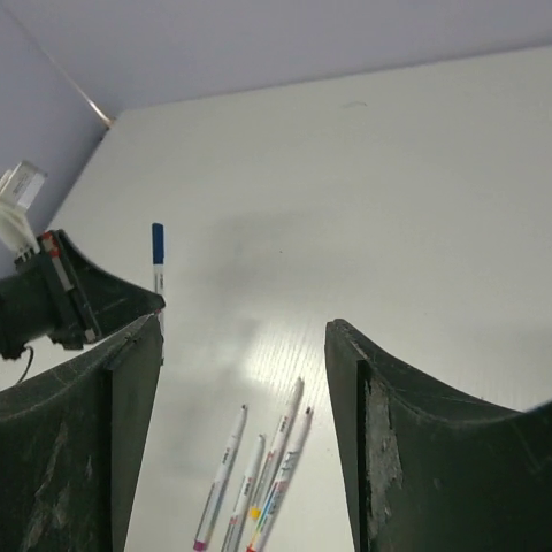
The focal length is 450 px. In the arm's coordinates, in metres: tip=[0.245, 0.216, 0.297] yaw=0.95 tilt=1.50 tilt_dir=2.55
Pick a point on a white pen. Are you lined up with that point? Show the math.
White pen: at (220, 483)
Spot straight below the gripper: (404, 480)
Gap right in the image: about -0.166 m
Gap up in the image: about 0.009 m
Image right, in the arm's axes = (cos(yaw), sin(yaw)) = (cos(0.95), sin(0.95)) = (0.582, 0.813)
Image up, in the arm's axes = (-sin(yaw), cos(yaw)) = (-0.813, 0.582)
Move = gap right * image right + gap up * image up = -0.166 * (0.582, 0.813) + 0.009 * (-0.813, 0.582) = (-0.104, -0.130) m
New position = tip + move = (0.245, 0.216) + (-0.104, -0.130) = (0.141, 0.086) m
Length of the move = sqrt((-0.104)^2 + (-0.130)^2) = 0.166 m
Lined up (within 0.02 m)? 0.166 >= 0.02, so no
